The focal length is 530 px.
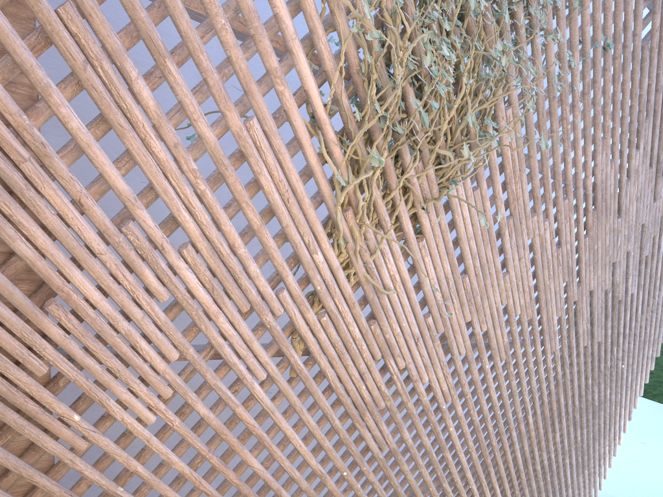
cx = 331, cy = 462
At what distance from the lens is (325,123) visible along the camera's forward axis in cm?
138

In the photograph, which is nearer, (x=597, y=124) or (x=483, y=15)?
(x=483, y=15)

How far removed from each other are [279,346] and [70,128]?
736 mm

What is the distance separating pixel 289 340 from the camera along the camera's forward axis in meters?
3.34

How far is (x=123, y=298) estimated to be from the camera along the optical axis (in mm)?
1207

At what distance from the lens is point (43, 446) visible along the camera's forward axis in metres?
1.23

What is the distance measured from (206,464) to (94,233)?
231cm

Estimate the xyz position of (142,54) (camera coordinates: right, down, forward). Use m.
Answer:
(-0.81, -1.74, 2.27)

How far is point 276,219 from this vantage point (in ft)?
9.66

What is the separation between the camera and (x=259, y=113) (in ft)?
4.12

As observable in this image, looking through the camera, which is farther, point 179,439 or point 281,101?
point 179,439

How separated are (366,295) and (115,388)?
88 cm

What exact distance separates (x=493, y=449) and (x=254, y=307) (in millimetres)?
1854

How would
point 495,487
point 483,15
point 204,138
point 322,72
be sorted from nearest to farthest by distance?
point 204,138, point 322,72, point 483,15, point 495,487

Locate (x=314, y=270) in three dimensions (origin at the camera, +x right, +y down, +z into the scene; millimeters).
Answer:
(-48, -558, 1550)

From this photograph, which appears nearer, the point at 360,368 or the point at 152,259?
the point at 152,259

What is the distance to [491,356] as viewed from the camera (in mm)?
2597

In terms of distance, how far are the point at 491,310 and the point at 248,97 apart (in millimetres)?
1407

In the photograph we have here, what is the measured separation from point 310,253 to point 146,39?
24.3 inches

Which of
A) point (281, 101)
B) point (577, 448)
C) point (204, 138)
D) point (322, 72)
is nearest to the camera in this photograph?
point (204, 138)

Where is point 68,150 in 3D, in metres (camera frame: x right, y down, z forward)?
(-0.53, -0.63, 1.08)

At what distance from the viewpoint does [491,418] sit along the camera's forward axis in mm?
2883

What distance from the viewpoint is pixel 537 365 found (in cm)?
287
